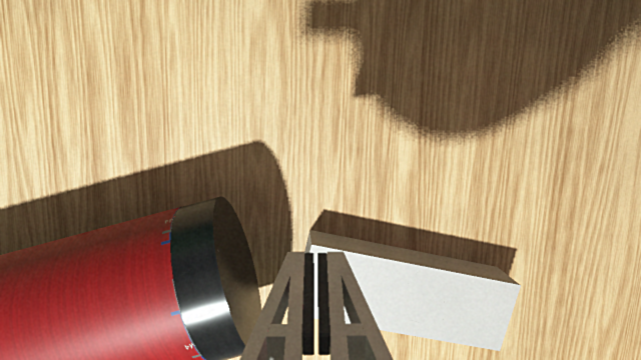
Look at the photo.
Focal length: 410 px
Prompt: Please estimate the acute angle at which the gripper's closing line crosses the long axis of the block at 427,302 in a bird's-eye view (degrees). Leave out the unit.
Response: 13

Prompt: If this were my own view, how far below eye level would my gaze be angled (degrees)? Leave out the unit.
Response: 79

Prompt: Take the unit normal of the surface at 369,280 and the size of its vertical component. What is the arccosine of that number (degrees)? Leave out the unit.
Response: 0

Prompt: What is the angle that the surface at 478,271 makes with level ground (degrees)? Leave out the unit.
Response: 90

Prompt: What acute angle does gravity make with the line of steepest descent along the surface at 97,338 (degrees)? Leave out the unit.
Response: 88

